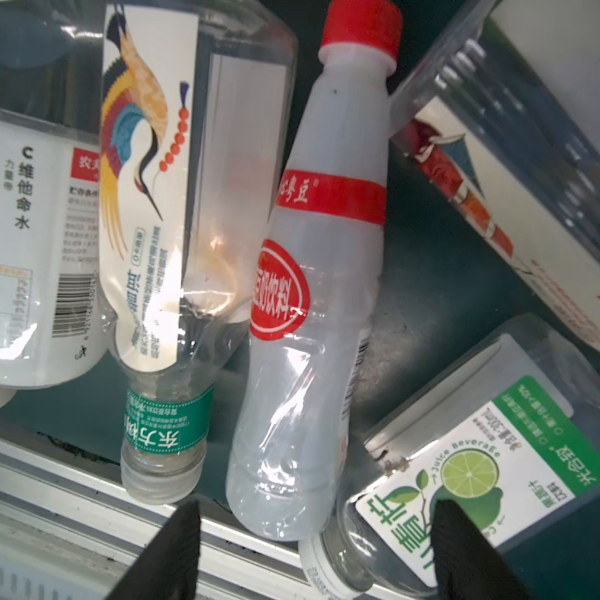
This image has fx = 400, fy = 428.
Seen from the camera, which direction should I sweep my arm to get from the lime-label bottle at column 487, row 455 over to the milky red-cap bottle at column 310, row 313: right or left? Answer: left
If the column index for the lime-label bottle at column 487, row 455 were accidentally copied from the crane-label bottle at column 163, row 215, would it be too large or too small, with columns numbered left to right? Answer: too small
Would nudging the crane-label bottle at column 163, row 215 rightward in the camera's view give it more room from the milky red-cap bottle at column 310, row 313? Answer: no
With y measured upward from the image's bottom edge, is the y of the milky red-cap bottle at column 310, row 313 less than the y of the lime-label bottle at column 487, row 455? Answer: no
